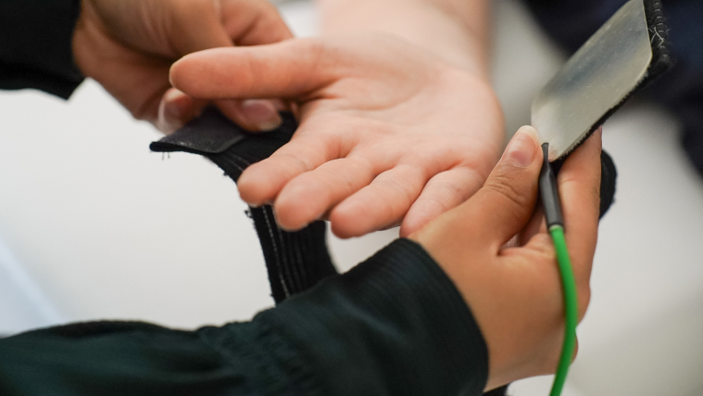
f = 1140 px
### What distance separates the point at (x=465, y=120) from the point at (x=270, y=23)? (in metres)
0.105 m

### The black cable connector: more than 0.9 m from the lens or not?
no

### From the viewpoint of this shot, is the metal electrode plate under 0.7 m away?
yes

### Report the depth value at the point at (x=270, y=23). (in metres)
0.544 m

### What's the depth to the point at (x=657, y=194)? (in metres)
0.625 m

### Find the depth of the point at (x=303, y=271). (in metres)
0.482 m

